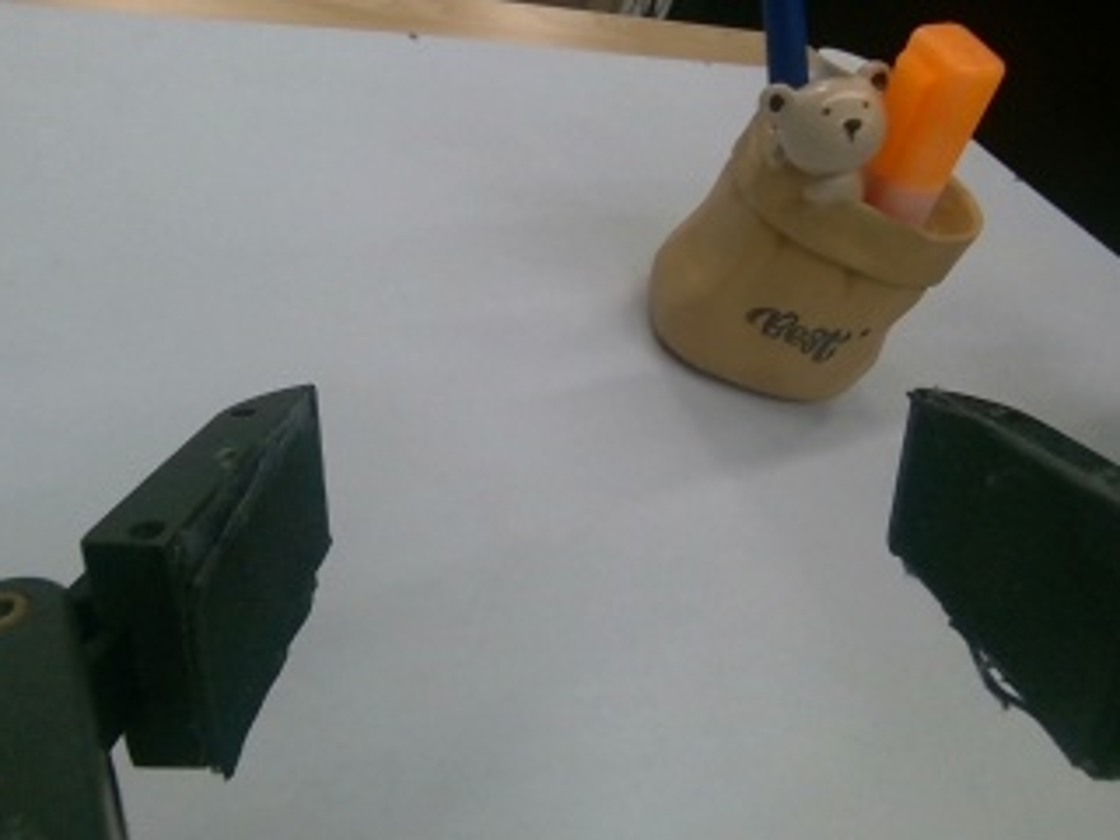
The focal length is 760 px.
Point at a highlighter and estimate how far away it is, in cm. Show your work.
Location: (946, 71)
Endpoints: (885, 100), (967, 141)
Span in the image = √((967 - 885)² + (141 - 100)²) = 92 px
Actual span ≈ 2.4 cm
Distance = focal length · actual span / span in the image = 760 · 2.4 / 92 = 19.8 cm
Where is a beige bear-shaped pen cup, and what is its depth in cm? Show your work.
Location: (792, 271)
Endpoints: (724, 165), (905, 309)
Span in the image = √((905 - 724)² + (309 - 165)²) = 231 px
Actual span ≈ 7.3 cm
Distance = focal length · actual span / span in the image = 760 · 7.3 / 231 = 24.0 cm
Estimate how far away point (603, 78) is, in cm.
40.9
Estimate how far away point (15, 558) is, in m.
0.16
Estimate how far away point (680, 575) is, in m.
0.21
